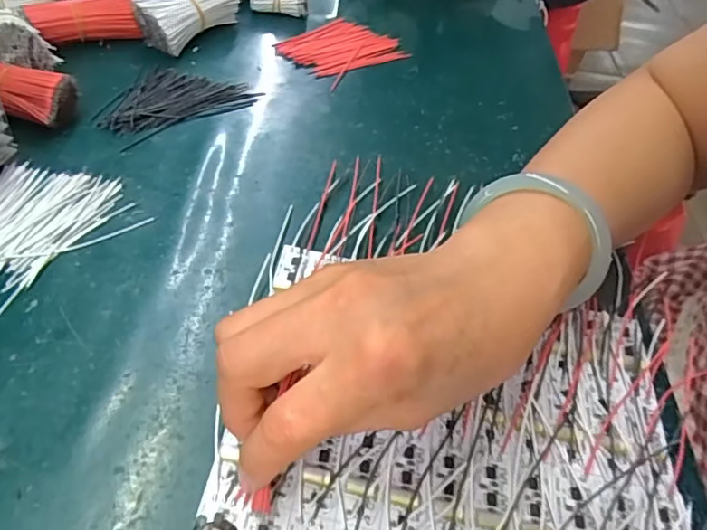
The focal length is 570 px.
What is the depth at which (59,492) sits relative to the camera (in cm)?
22.1

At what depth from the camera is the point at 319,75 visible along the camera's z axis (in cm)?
44.8

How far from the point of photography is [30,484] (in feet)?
0.726

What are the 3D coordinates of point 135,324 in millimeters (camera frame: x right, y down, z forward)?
(-110, 29, 276)

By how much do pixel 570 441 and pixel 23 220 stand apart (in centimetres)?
30.5

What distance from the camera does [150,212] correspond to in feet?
1.076

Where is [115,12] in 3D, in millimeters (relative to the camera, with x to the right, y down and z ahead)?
(-190, -202, 424)

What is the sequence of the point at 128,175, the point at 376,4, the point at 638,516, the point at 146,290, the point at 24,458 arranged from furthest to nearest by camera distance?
the point at 376,4, the point at 128,175, the point at 146,290, the point at 638,516, the point at 24,458

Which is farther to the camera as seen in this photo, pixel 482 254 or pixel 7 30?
pixel 7 30

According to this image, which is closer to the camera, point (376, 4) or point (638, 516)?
point (638, 516)

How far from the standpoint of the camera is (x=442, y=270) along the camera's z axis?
0.736 ft

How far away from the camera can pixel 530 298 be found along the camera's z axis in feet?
0.774

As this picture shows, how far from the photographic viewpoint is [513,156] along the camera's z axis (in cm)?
41.3

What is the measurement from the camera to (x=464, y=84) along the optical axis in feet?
1.537

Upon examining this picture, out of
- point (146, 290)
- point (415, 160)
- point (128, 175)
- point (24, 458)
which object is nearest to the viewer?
point (24, 458)

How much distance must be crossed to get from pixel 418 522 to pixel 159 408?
0.120 metres

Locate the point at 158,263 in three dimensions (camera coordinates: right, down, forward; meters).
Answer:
(-0.108, -0.001, 0.304)

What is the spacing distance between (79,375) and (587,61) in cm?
212.8

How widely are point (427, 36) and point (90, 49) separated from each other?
1.131 ft

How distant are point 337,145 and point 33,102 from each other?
0.205 meters

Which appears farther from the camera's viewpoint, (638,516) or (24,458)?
(638,516)

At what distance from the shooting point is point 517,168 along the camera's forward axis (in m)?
0.408

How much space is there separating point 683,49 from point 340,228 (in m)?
0.223
